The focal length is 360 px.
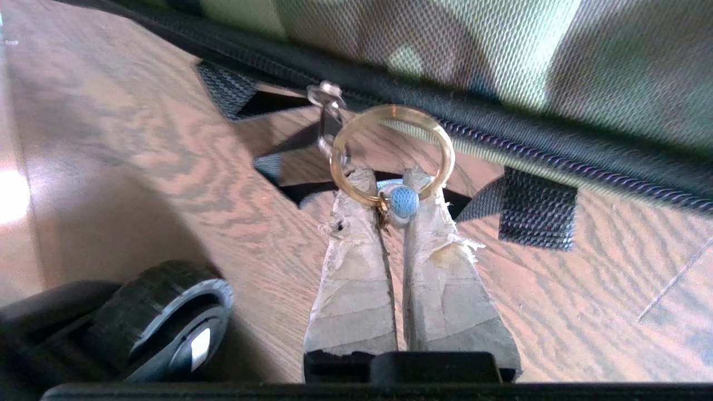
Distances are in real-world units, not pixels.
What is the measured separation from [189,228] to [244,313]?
0.121 metres

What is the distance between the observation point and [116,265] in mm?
527

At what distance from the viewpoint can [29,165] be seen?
1.760 feet

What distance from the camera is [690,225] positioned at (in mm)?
213

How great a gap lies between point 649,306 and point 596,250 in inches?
1.98

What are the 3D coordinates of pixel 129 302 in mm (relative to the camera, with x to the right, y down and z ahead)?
(-210, 89, 328)

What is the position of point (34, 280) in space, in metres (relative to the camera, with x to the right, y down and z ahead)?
(-0.628, 0.146, 0.691)

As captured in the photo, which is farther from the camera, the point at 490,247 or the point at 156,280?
the point at 156,280

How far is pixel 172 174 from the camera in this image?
399 millimetres

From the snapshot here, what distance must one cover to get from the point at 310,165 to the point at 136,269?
361 mm

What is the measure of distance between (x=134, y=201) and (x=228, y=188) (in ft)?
0.559

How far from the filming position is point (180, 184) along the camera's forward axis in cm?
39.9

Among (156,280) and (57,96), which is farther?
(57,96)

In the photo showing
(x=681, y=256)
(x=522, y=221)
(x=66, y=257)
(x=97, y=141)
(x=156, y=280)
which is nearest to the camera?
(x=522, y=221)

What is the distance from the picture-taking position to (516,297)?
10.80 inches

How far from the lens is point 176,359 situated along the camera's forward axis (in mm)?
346

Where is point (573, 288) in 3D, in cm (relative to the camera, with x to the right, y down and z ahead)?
(15.3, 6.0, 25.3)

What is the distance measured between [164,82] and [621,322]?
17.46 inches

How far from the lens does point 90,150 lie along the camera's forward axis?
0.453 m

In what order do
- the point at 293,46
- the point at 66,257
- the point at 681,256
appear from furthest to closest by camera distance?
the point at 66,257 → the point at 681,256 → the point at 293,46

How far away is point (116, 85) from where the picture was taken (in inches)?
15.33

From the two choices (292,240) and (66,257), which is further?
(66,257)

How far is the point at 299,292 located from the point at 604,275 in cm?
27.0
